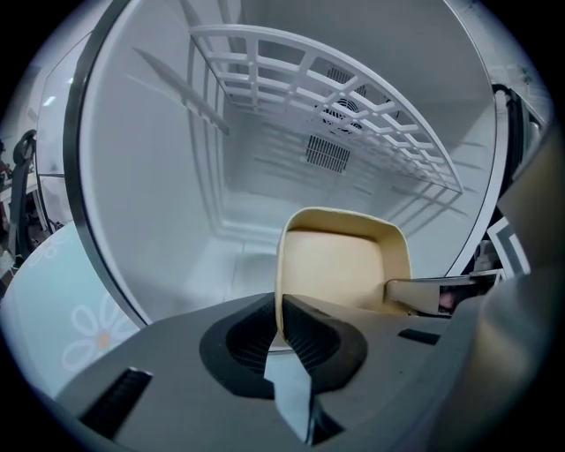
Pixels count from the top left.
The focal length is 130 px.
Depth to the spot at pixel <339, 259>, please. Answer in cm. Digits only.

14.7

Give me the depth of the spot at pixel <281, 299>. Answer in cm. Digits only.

10.2

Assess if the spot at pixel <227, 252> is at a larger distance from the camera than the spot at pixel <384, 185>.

No

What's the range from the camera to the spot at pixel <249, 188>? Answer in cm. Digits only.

23.4

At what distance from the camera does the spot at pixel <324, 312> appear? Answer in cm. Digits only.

7.1

